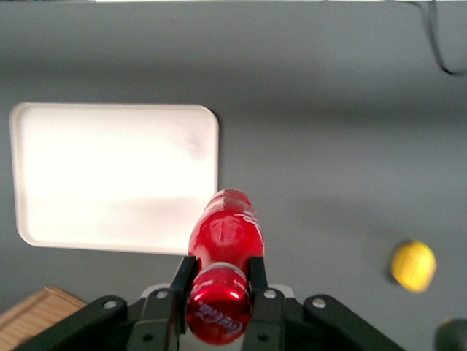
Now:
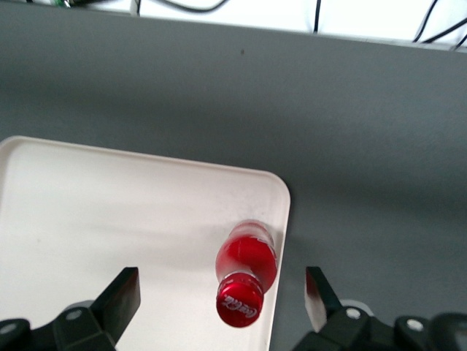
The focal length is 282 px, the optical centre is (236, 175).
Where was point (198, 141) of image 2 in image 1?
[150, 91]
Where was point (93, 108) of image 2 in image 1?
[73, 76]
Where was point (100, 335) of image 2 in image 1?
on the gripper
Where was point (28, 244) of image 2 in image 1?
[48, 178]
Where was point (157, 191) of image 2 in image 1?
[128, 130]
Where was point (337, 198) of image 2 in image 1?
[251, 119]
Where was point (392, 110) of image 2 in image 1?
[284, 51]
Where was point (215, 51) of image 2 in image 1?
[153, 22]
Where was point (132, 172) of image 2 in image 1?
[109, 119]
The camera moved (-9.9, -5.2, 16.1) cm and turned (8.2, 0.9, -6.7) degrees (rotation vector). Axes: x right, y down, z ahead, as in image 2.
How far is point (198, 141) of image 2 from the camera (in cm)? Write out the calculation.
Match in image 1: (150, 91)
Lens distortion: small
With the camera's turn undone = (150, 91) rotated by (-8.2, -0.9, 6.7) degrees = (156, 124)
Parallax in x = 156 - 198 = -42 px
Pixels from centre = 156 - 236 = -80 px
Depth = (focal length · move right - pixels from centre · move ahead) / parallax = (282 · (-9.9) - (-80) · 16.1) / (-42) = (-2791.8 - (-1288)) / (-42) = -1503.8 / (-42) = 35.8 cm
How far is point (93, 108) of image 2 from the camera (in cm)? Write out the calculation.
Match in image 1: (73, 76)
Lens distortion: small
With the camera's turn undone = (73, 76) rotated by (-8.2, -0.9, 6.7) degrees = (84, 101)
Parallax in x = 84 - 93 = -9 px, too small to triangulate
Estimated depth ≈ 36.7 cm
